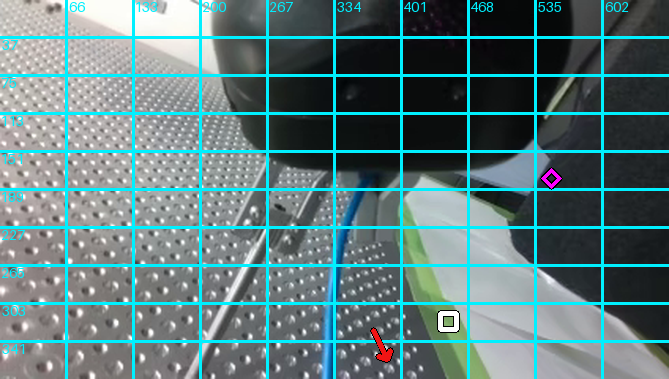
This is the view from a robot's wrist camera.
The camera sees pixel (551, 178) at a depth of 32.7 inches.
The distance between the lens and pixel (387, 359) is 14.3 inches.
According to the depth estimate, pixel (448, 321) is 18.0 inches from the camera.
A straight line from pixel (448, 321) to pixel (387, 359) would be 4.6 inches long.
